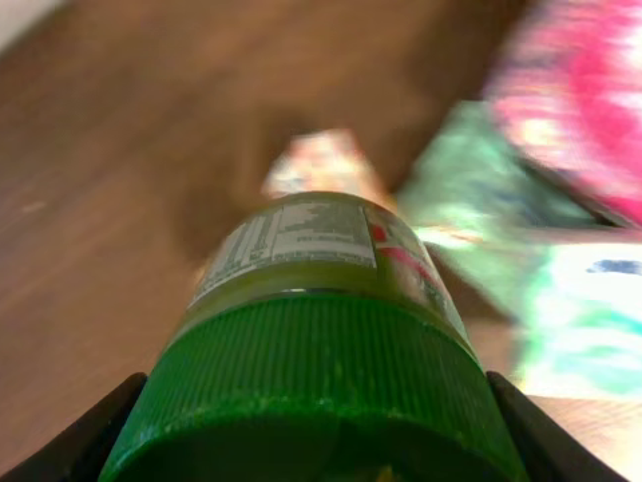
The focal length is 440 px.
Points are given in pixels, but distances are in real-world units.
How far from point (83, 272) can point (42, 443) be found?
12.6 cm

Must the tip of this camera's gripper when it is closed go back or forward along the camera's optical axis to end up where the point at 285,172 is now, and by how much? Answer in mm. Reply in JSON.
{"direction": "forward", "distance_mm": 137}

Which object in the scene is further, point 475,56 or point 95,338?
point 95,338

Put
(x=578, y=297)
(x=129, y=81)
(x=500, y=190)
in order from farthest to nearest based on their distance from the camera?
(x=129, y=81) > (x=500, y=190) > (x=578, y=297)

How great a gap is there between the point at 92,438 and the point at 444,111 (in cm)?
23.8

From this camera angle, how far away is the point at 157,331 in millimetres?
280

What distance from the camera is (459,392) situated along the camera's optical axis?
0.062m

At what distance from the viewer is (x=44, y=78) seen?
28.5 cm

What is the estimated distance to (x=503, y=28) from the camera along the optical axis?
0.807ft

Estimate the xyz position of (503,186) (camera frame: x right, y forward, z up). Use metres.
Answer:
(0.090, 0.217, 0.027)

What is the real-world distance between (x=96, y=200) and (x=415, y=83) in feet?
0.707

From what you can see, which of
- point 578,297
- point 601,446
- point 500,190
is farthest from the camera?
point 601,446

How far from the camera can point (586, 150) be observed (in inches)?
7.57

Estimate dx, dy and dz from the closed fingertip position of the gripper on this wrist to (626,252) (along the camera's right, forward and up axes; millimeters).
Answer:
(132, 90, 30)

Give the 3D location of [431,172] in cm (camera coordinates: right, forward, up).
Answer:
(5.8, 23.2, 3.7)

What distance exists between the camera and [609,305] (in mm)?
185

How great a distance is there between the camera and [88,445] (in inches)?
2.55

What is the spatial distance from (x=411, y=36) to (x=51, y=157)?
245 millimetres

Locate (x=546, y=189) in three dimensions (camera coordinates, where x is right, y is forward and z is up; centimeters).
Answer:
(11.0, 21.3, 2.5)

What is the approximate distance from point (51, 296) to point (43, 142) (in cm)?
10.5

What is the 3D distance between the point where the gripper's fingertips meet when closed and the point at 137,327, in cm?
22.2

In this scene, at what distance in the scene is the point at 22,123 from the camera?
0.946 feet

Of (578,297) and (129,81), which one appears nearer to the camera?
(578,297)

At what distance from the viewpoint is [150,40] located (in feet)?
0.899

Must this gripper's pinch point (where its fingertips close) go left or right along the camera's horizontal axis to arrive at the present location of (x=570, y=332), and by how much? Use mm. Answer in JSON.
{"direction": "right", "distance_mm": 113}

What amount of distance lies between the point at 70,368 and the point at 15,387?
47 mm

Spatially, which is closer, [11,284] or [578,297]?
[578,297]
